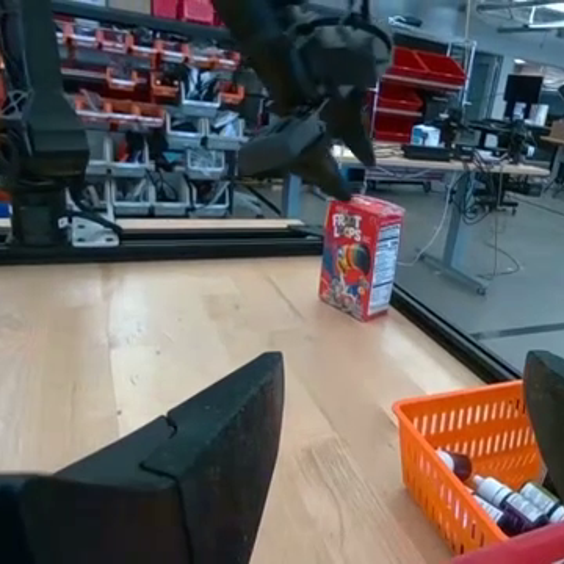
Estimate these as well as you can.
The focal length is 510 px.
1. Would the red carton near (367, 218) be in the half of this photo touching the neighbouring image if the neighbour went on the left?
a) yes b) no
b)
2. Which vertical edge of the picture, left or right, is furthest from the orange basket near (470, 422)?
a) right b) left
b)
